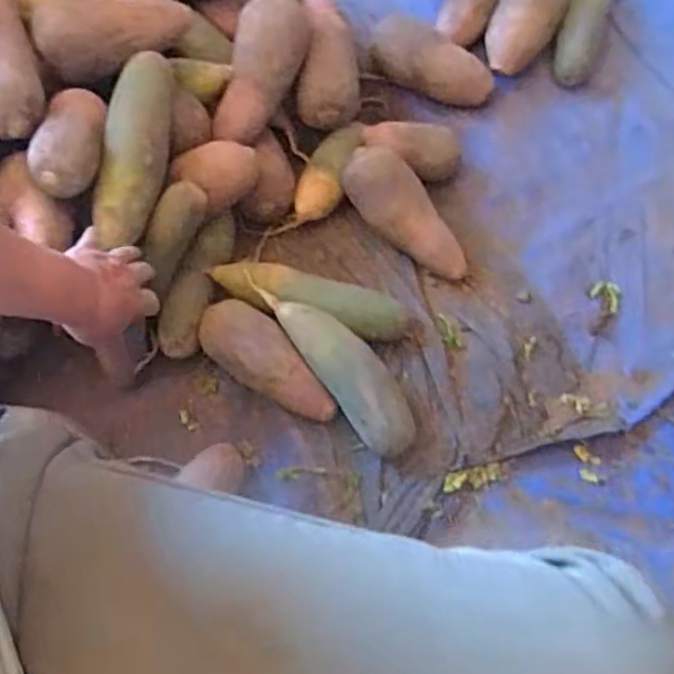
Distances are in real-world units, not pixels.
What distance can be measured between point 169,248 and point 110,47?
193 millimetres

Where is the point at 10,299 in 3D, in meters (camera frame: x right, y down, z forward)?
(-0.199, -0.023, 0.425)

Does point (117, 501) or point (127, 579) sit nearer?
point (127, 579)

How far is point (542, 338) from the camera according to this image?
0.742 m

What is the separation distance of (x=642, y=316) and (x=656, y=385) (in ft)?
0.263

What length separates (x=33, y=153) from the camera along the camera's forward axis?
2.022ft

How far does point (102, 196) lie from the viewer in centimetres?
64.1

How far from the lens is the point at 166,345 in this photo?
0.709 meters

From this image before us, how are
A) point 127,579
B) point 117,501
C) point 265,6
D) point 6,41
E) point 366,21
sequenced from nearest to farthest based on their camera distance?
point 127,579 < point 117,501 < point 6,41 < point 265,6 < point 366,21

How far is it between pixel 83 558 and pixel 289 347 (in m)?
0.398

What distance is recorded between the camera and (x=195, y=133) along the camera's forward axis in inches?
29.23

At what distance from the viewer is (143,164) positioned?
64.1 centimetres

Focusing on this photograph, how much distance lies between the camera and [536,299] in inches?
29.76

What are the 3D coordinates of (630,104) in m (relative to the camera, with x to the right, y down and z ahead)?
(0.348, -0.275, 0.838)

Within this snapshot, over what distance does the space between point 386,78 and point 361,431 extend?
0.448 m

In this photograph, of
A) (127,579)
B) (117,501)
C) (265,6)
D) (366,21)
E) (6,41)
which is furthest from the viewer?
(366,21)

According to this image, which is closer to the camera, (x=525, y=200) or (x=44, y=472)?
(x=44, y=472)

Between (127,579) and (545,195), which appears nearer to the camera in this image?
(127,579)

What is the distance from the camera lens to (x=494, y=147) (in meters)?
0.842

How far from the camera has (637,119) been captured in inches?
32.70

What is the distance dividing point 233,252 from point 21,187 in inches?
8.96

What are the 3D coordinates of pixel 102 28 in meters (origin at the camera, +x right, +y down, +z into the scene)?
(-0.221, -0.291, 0.671)

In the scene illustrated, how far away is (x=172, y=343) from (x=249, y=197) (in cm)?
17.7
